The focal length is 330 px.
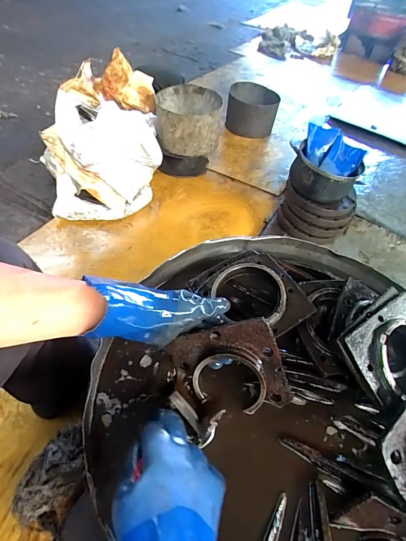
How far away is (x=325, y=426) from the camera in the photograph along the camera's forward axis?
0.469 metres

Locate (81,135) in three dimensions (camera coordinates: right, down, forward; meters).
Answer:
(-0.463, -0.518, 1.249)

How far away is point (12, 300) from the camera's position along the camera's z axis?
354 mm

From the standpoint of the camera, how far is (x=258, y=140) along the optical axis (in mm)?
1758

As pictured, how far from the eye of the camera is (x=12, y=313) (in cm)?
35.4

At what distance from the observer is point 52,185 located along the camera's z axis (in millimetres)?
1379

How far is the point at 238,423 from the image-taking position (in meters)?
0.462

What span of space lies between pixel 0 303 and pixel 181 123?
3.825 feet

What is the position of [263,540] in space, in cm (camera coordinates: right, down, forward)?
(6.9, 31.2, 37.7)

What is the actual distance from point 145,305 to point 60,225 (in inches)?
37.80

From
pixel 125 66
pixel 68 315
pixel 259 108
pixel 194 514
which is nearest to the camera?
pixel 194 514

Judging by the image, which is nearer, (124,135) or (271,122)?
(124,135)

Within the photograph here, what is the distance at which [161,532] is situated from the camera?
257mm

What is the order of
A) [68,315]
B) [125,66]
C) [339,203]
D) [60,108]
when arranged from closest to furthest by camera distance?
[68,315], [339,203], [60,108], [125,66]

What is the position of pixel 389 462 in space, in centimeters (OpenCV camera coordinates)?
(21.2, 21.9, 37.2)

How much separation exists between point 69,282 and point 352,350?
14.73 inches

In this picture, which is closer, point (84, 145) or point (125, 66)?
point (84, 145)

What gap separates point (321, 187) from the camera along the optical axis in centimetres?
107.0

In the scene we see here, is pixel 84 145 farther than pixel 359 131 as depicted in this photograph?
No

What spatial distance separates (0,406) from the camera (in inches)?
31.16

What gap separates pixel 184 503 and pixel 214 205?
1.223 metres

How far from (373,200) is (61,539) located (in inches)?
59.95

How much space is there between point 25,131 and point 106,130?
2.057 feet
